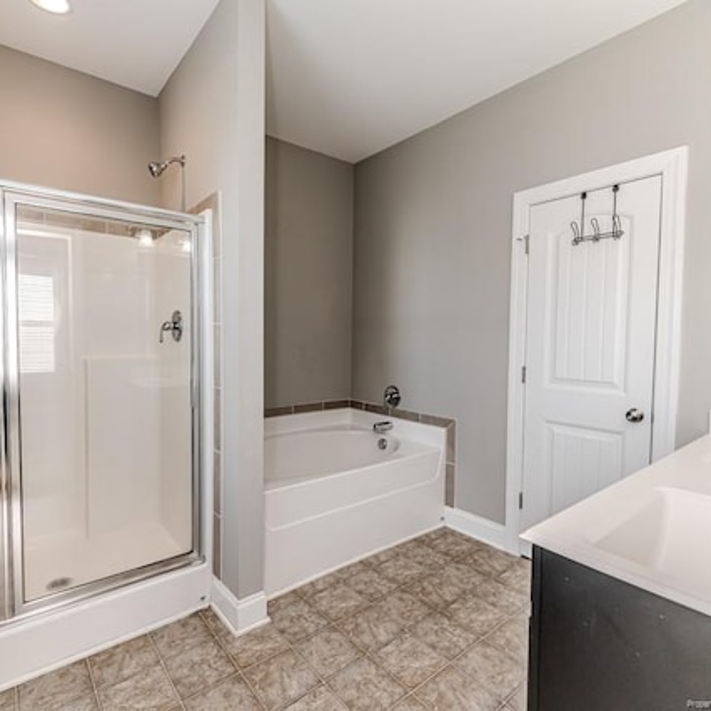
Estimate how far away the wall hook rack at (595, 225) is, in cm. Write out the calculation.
Opposite edges: (613, 184), (613, 240)
Physical span ≈ 27.6 cm
Span in the image = 240 - 184 = 56 px
Focal length ≈ 430 px
Depth = focal length · physical span / span in the image = 430 · 27.6 / 56 = 211.9 cm
